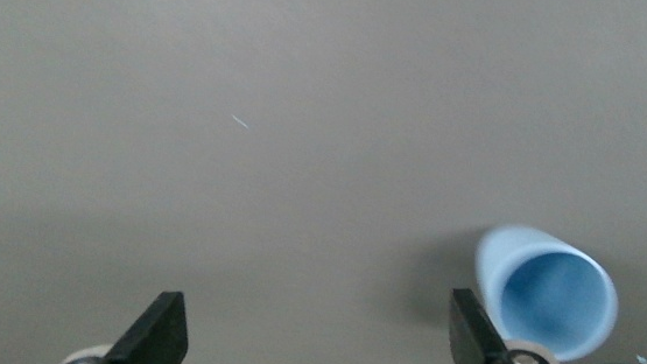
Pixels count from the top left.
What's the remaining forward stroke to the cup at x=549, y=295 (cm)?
18.5 centimetres
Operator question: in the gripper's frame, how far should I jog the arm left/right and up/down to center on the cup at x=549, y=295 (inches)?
Right: 6.7 inches and down: 2.8 inches
